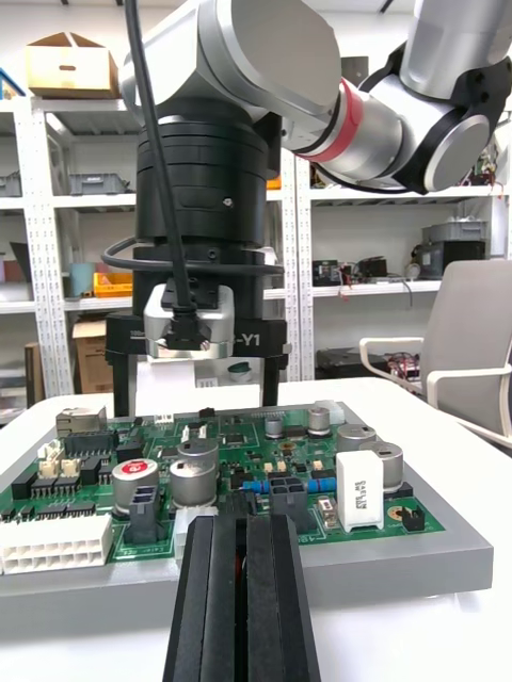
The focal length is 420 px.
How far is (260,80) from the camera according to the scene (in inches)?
8.36

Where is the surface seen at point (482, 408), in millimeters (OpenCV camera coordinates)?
(617, 186, 1114)

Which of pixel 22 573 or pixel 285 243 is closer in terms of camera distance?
pixel 22 573

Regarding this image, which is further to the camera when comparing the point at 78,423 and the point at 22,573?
the point at 78,423

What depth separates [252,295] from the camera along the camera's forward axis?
0.809 feet

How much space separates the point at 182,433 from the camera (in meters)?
0.250

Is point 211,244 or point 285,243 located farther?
point 285,243

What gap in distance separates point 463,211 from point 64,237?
2471 millimetres

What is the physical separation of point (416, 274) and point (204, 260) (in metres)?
2.695

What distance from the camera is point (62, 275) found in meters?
2.338

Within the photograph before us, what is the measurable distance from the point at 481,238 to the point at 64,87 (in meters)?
2.397

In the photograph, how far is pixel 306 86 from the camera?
0.235m

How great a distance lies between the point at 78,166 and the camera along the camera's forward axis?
2.564m

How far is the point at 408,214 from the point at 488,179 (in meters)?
0.486

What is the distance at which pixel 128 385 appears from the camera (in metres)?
0.269

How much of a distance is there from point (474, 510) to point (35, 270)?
2326 mm

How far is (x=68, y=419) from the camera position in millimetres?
247

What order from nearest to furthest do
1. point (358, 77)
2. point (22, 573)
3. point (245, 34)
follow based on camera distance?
point (22, 573), point (245, 34), point (358, 77)

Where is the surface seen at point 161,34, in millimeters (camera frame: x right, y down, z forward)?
(-50, -169, 229)

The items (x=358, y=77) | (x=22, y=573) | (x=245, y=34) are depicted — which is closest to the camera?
(x=22, y=573)

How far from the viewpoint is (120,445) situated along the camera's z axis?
0.223 meters

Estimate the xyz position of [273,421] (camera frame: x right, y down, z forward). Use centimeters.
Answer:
(1.2, 4.8, 24.3)

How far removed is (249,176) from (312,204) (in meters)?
2.517
